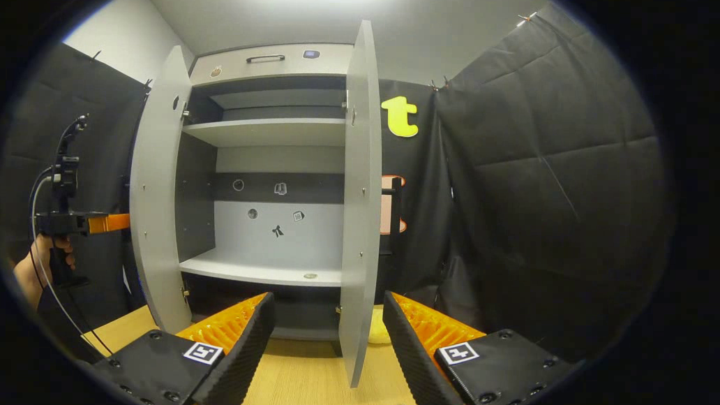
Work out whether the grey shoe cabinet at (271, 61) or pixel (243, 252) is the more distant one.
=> Pixel (243, 252).
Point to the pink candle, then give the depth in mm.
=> Not in this picture.
